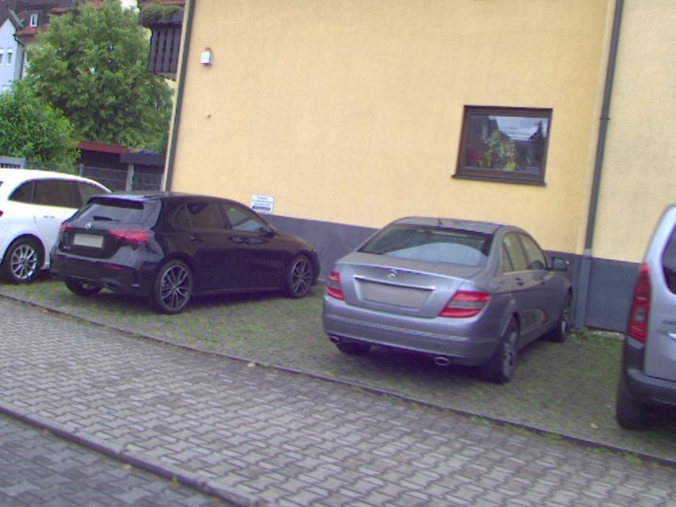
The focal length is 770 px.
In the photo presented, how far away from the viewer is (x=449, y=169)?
41.2 ft

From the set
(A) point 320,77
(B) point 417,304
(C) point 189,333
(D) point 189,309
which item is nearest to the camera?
(B) point 417,304

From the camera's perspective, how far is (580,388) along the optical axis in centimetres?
774

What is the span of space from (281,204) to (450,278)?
7.59 meters

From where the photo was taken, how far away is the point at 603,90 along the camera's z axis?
10.8m

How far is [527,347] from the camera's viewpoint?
29.3 ft

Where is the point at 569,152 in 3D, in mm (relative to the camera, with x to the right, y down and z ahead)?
(3444, -1455, 11754)

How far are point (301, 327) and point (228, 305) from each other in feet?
5.23

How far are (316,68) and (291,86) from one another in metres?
0.61

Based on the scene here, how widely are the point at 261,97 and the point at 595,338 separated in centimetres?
733

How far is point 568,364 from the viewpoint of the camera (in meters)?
8.69

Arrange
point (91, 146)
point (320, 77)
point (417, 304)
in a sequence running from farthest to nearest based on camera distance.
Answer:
1. point (91, 146)
2. point (320, 77)
3. point (417, 304)

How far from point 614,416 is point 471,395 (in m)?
1.20

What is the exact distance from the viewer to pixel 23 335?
748cm

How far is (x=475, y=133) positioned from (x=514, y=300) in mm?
7317

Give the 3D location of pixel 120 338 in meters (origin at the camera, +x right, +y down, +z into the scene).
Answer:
(-2.31, 0.86, 8.02)

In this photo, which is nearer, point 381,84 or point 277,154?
point 381,84

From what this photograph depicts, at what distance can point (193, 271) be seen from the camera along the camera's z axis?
9597mm

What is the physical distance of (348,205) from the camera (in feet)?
44.0

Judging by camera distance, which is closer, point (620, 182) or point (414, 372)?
point (414, 372)

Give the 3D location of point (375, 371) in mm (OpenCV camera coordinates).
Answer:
(357, 1097, 7531)

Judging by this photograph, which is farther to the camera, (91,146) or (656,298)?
(91,146)

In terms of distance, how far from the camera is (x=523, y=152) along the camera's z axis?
15462 mm
